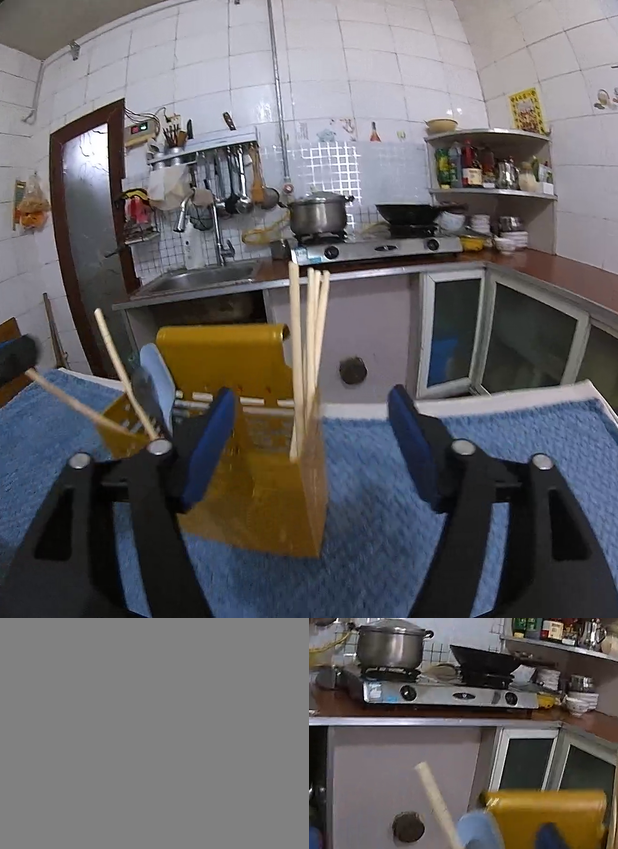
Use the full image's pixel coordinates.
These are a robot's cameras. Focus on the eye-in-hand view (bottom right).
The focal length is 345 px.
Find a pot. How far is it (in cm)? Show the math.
Pixel: (392, 646)
Endpoints: (357, 643), (423, 648)
Span in the image = √((423 - 357)² + (648 - 643)²) = 66 px
Physical span ≈ 23.5 cm
Depth = focal length · physical span / span in the image = 345 · 23.5 / 66 = 122.8 cm
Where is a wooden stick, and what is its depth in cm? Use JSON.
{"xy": [451, 831], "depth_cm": 19.2}
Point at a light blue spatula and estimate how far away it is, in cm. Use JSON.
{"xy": [481, 842], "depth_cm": 21.4}
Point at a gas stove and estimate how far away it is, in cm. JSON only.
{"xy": [448, 690], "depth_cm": 114.0}
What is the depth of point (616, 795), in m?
0.243
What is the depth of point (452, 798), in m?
1.298
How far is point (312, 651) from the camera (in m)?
1.331
